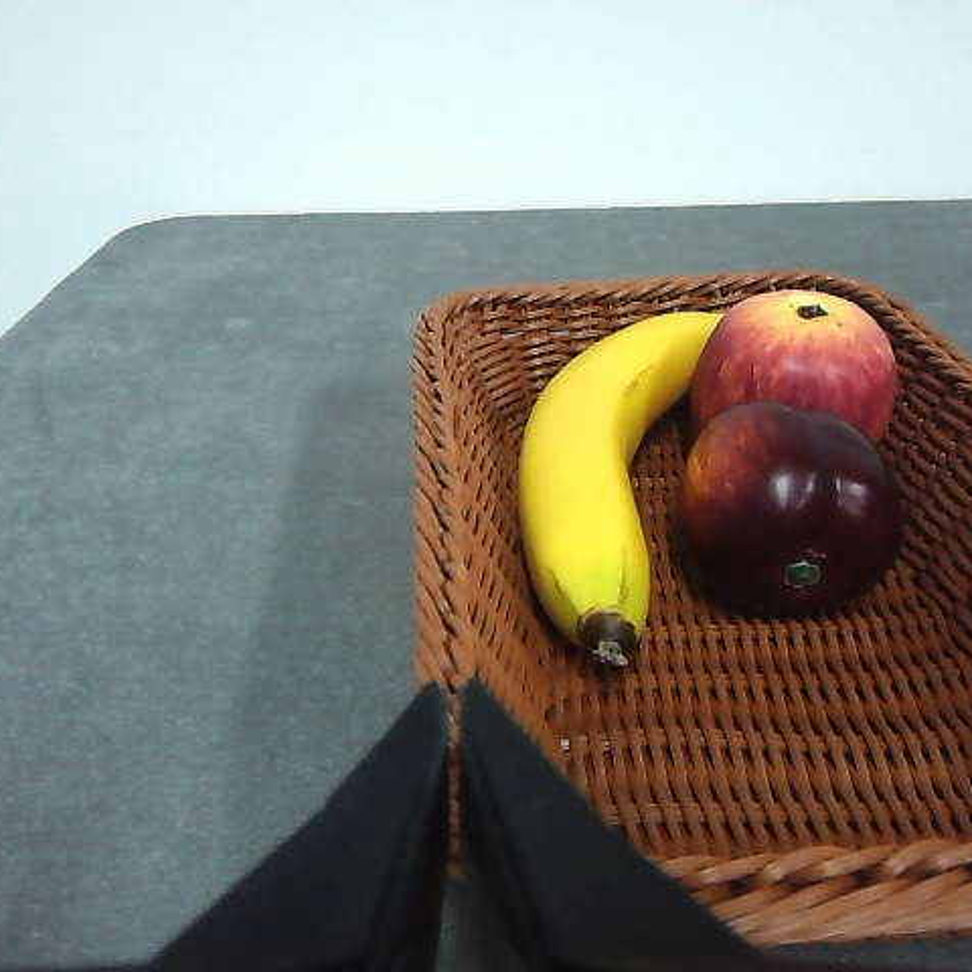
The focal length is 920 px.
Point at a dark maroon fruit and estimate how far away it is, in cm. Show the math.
Location: (792, 511)
Edge pixels: (773, 613), (809, 410)
Size in pixels = √((809 - 773)² + (613 - 410)²) = 206 px
Real size ≈ 6.4 cm
Distance from the camera = focal length × real size / size in pixels = 920 × 6.4 / 206 = 28.6 cm
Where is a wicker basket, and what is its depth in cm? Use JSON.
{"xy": [865, 770], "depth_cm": 24.6}
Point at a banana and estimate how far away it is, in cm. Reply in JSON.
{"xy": [590, 420], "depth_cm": 31.8}
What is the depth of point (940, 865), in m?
0.164
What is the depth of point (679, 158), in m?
0.671
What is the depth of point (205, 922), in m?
0.072
